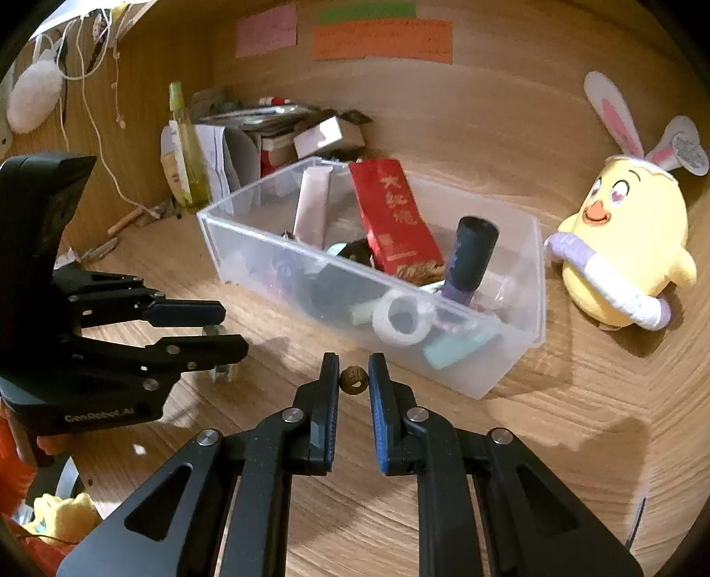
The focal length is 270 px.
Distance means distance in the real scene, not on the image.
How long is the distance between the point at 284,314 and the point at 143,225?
36.4 cm

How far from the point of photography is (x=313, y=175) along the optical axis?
0.914 feet

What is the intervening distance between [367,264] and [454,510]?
0.622 feet

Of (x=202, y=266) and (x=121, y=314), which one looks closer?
(x=121, y=314)

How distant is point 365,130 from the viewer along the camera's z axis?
1.155 feet

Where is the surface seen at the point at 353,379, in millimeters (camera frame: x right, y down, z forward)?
(1, 40, 122)

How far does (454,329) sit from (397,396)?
0.199 feet

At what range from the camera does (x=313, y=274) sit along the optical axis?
0.560 feet

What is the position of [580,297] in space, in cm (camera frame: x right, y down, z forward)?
(22.0, 0.3, 19.3)

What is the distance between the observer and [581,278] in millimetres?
183

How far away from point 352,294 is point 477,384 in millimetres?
98

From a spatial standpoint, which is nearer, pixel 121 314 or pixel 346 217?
pixel 121 314

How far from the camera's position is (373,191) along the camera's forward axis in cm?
24.4

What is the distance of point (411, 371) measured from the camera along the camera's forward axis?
0.607ft

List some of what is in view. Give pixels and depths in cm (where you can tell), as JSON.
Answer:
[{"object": "clear case", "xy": [222, 373]}, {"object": "white ring", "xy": [402, 321]}, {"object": "desk", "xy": [555, 422], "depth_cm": 14.2}, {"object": "chick", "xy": [621, 239]}, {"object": "small brown bead", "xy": [354, 380], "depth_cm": 12.2}, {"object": "red packet", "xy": [393, 212], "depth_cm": 24.2}]

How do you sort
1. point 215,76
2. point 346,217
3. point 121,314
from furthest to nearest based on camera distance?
point 215,76 → point 346,217 → point 121,314

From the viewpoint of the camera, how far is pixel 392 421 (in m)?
0.08

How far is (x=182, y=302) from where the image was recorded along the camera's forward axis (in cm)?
15.4
